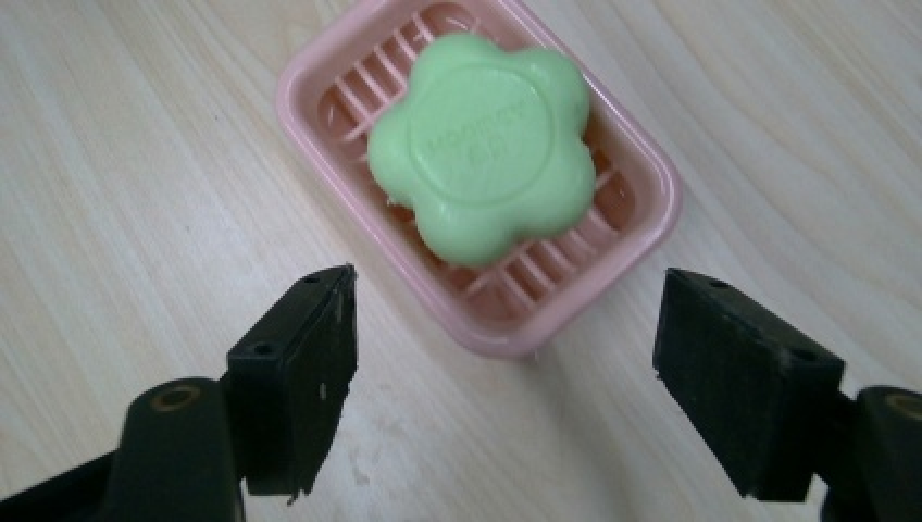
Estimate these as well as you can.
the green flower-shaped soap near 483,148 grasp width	6.2 cm.
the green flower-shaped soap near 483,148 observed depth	12.5 cm.
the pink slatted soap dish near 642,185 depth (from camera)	14.8 cm.
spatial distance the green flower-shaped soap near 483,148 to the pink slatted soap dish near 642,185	5.6 cm.
